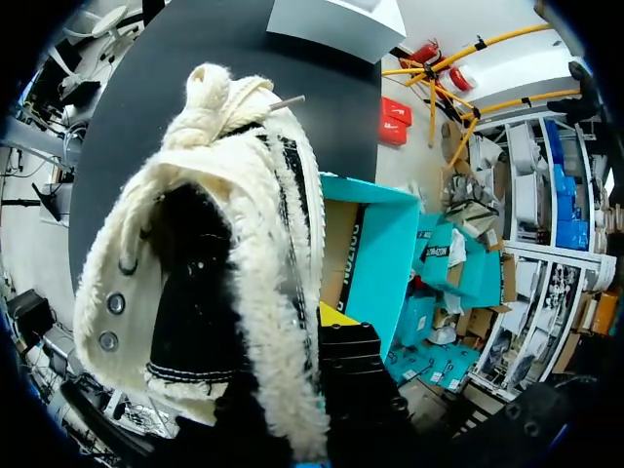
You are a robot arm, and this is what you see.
1. In terms of depth, which comes first from the camera: point (408, 321) or point (364, 240)?
A: point (364, 240) B: point (408, 321)
A
2. Is the shoebox at (374, 253) nearer than 7.7 inches to the camera or not?
A: No B: Yes
A
3. distance from camera to point (463, 307)?
A: 14.5 inches B: 43.2 inches C: 25.0 inches D: 74.6 inches
B
4. Of point (259, 67) and point (423, 391), which sits deeper in the scene?
A: point (423, 391) B: point (259, 67)
A
5. Quick one: depth of point (423, 331)?
A: 73.9 inches B: 50.7 inches
B
6. Point (384, 161) — depth?
A: 29.8 inches B: 50.0 inches
B
